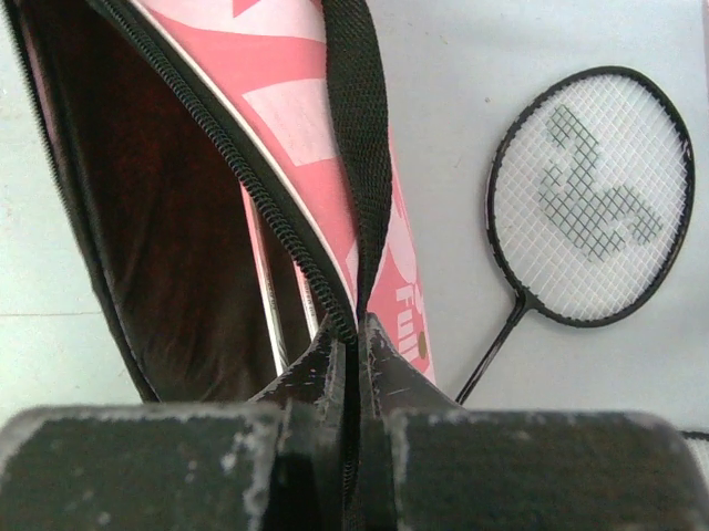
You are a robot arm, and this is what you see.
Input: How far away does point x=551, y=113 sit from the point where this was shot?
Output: 40.0 cm.
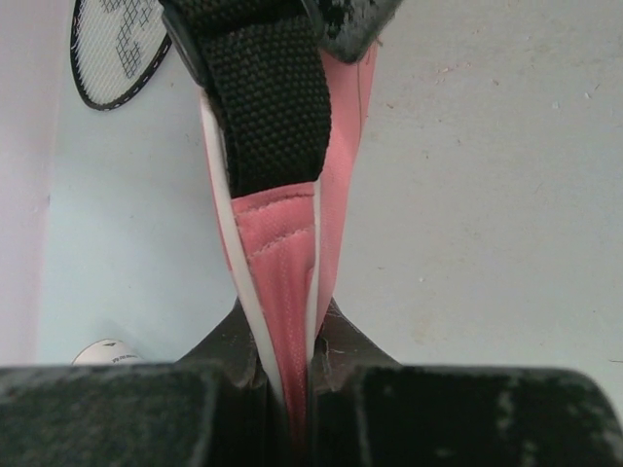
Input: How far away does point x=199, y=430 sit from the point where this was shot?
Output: 3.1 cm.
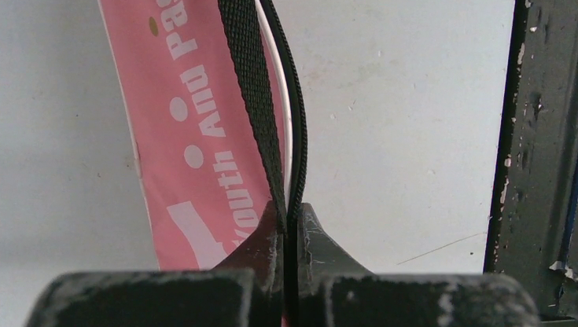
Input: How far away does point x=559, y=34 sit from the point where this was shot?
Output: 23.3 cm.
